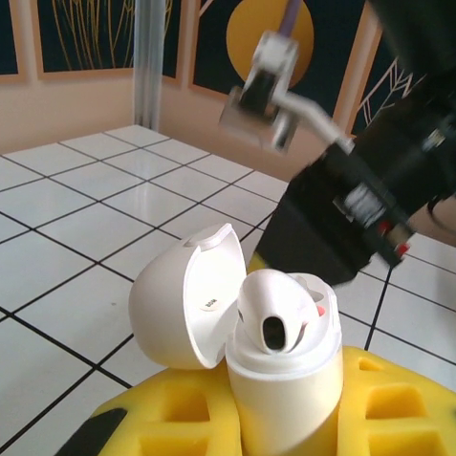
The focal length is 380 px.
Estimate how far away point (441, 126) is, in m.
0.195
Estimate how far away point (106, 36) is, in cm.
69.5
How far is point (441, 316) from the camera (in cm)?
47.0
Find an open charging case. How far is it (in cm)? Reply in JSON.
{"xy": [286, 373], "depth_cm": 5.9}
